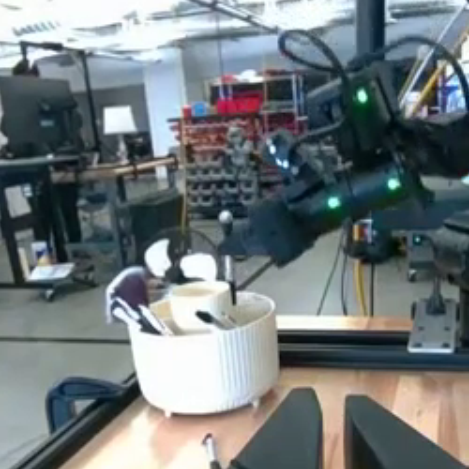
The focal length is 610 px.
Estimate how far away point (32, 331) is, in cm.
361.4
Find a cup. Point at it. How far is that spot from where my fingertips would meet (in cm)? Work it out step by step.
Where the fingertips would meet: pixel (339, 419), depth: about 11.0 cm
Cup: pixel (196, 297), depth: about 59.5 cm
Ahead = object depth - fingertip depth = 59.5 - 11.0 = 48.5 cm
Right of the fingertips: about -9.5 cm
Down from the fingertips: about -3.5 cm
Total distance = sqrt(ahead^2 + right^2 + down^2) = sqrt(48.5^2 + (-9.5)^2 + (-3.5)^2) = 49.5 cm
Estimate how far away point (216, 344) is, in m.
0.56
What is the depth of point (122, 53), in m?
5.08
